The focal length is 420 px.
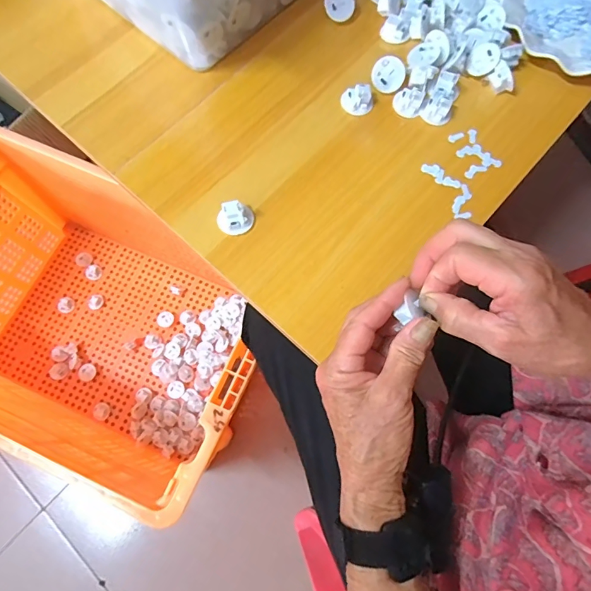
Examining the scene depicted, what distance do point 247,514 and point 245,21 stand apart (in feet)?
2.54

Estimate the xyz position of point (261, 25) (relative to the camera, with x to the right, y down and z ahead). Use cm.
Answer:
(-3.8, -30.3, 46.8)

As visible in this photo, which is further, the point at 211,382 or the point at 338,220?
the point at 211,382

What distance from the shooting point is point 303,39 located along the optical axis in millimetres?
476

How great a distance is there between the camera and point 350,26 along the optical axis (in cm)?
48.0

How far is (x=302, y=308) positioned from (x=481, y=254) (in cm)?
15.5

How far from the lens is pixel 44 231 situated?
34.06 inches

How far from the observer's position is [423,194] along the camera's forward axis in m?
0.40

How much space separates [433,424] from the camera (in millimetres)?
418

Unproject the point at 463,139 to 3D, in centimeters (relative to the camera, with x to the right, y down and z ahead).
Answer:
(16.9, -15.7, 42.0)

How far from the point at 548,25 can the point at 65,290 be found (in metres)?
0.92

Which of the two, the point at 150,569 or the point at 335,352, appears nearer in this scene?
the point at 335,352

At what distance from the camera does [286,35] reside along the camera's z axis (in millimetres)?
474

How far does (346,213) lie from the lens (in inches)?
15.63

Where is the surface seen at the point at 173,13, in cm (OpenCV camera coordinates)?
(-11.0, -25.4, 37.5)

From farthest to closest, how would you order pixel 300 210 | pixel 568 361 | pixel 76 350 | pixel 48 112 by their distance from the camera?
pixel 76 350
pixel 48 112
pixel 300 210
pixel 568 361

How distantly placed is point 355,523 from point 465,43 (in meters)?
0.46

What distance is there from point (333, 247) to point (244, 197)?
9.8 centimetres

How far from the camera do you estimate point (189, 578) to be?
0.74 m

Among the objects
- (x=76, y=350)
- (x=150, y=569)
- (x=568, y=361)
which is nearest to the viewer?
(x=568, y=361)

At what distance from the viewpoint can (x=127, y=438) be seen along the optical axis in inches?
30.56

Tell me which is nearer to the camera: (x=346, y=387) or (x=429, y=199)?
(x=346, y=387)

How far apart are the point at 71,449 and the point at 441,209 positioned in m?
0.57
